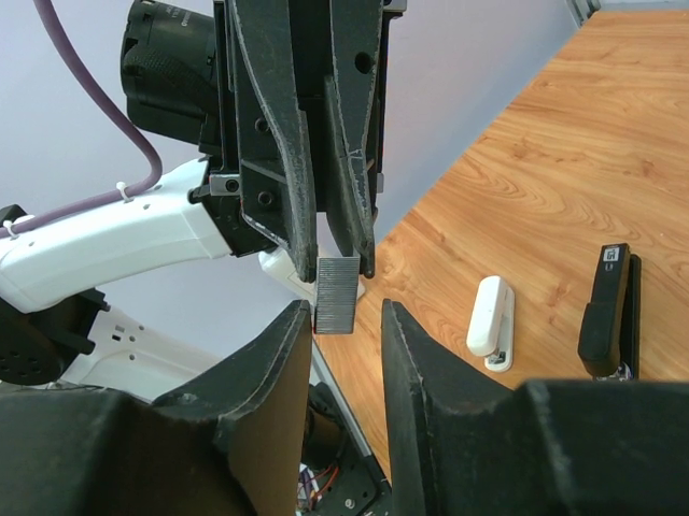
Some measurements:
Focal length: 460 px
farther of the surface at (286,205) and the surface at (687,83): surface at (687,83)
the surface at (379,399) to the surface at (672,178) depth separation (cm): 10.4
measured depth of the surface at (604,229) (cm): 51.8
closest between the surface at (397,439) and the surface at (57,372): surface at (397,439)
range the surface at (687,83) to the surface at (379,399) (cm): 54.2
